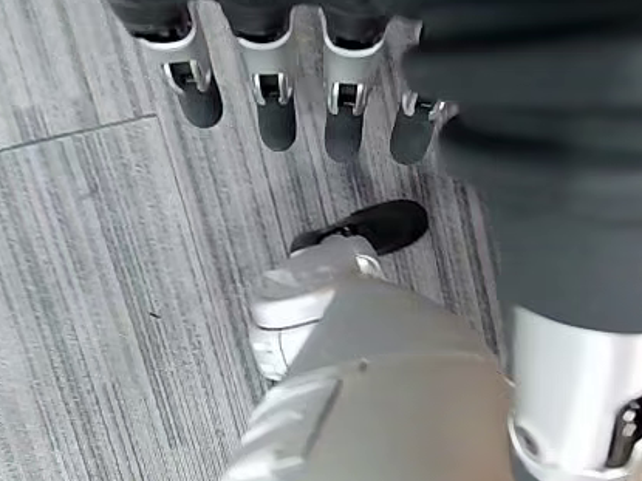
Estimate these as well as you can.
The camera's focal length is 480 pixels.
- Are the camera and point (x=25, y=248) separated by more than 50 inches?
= No
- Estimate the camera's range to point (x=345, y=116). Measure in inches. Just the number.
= 7.1
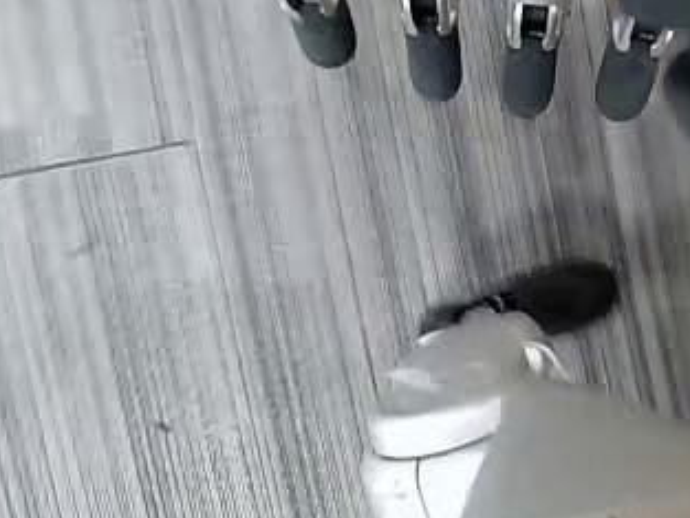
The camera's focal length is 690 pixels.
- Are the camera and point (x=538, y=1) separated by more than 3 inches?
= Yes
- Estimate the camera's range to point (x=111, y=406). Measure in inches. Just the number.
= 27.0
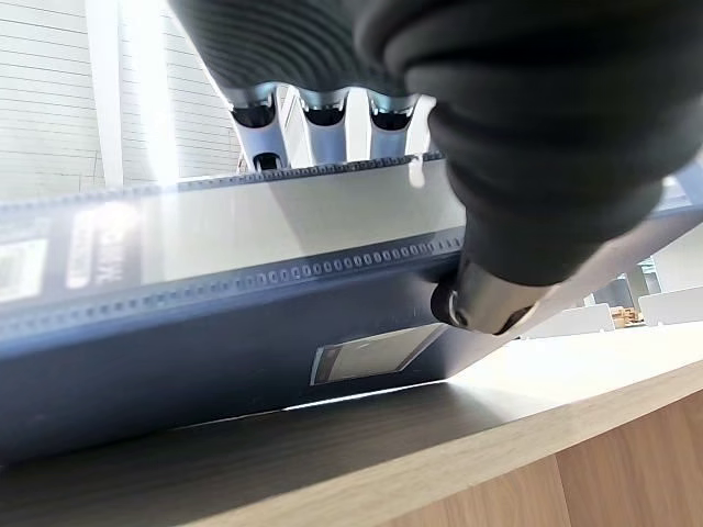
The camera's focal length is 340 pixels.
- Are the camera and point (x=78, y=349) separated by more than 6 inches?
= No
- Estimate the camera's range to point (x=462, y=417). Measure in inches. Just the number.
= 6.1
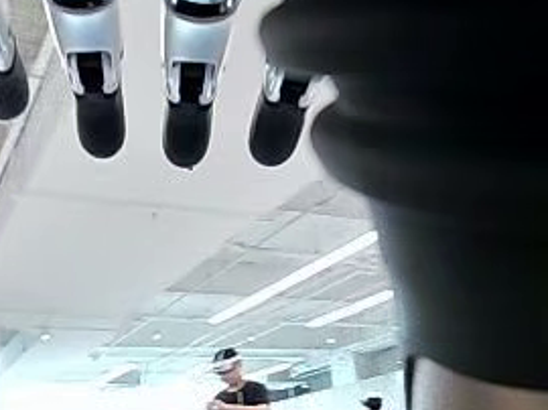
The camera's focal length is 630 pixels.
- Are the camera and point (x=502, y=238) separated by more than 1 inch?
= Yes
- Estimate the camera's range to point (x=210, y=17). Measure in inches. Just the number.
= 6.2
